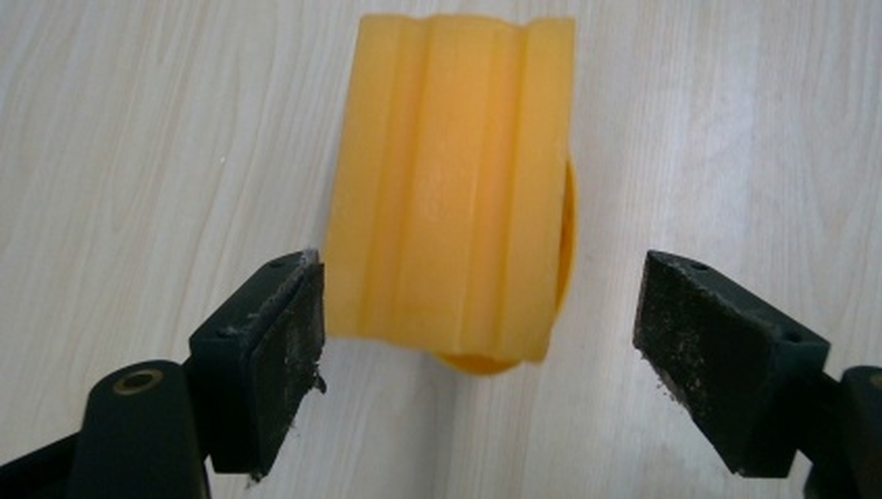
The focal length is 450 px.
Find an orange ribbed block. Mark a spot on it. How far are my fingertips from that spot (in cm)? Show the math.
Where the fingertips would meet: pixel (479, 279), depth ≈ 11.4 cm
Orange ribbed block: pixel (442, 244), depth ≈ 13.2 cm
Ahead = object depth - fingertip depth = 13.2 - 11.4 = 1.8 cm
Right of the fingertips ≈ -0.9 cm
Down from the fingertips ≈ -0.9 cm
Straight-line distance = √(ahead² + right² + down²) = √(1.8² + (-0.9)² + (-0.9)²) = 2.2 cm
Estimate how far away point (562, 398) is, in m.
0.20
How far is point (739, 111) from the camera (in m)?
0.21
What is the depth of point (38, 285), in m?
0.24
